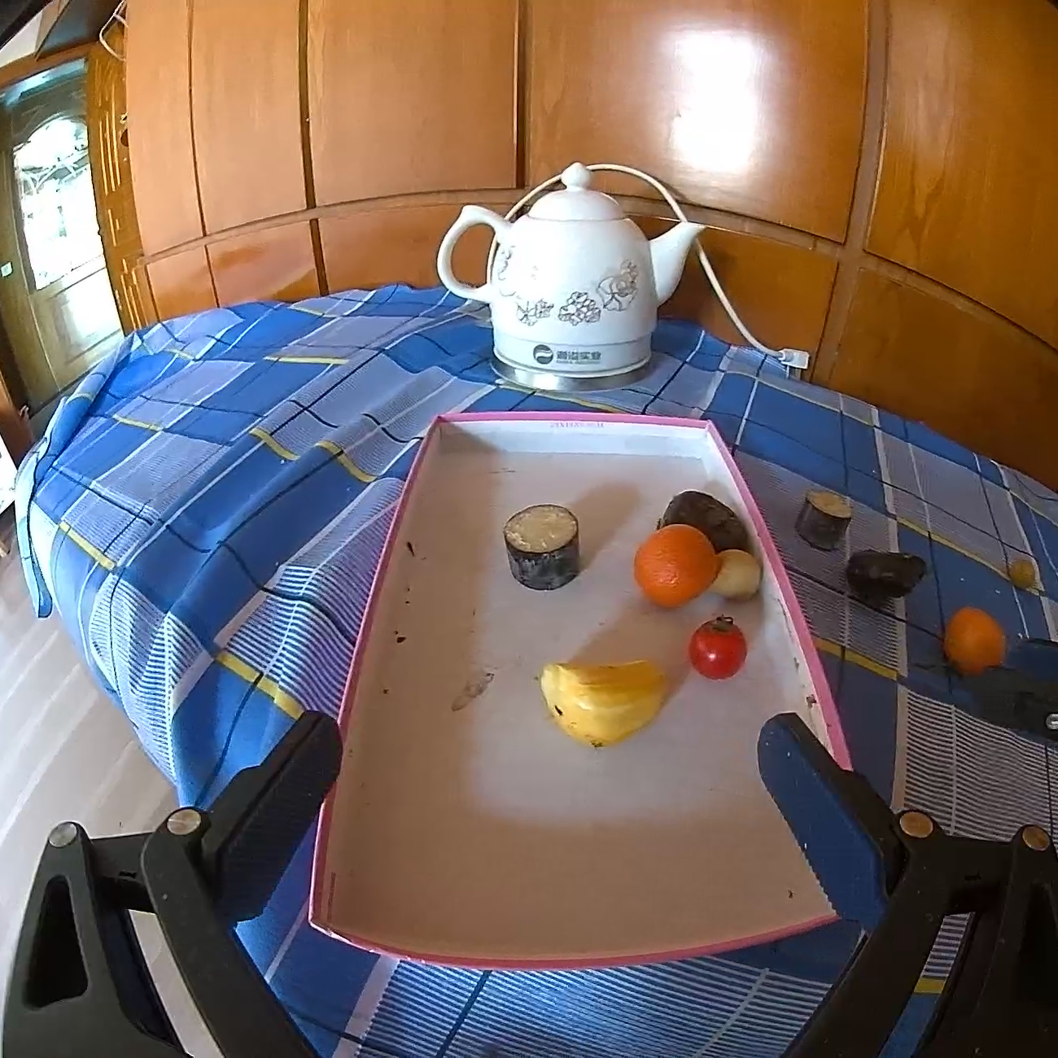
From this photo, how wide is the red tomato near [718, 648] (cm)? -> 2.6
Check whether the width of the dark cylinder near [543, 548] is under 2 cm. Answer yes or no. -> no
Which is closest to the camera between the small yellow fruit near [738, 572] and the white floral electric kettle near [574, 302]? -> small yellow fruit
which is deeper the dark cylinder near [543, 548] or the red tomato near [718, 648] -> dark cylinder
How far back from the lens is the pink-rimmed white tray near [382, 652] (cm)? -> 21.6
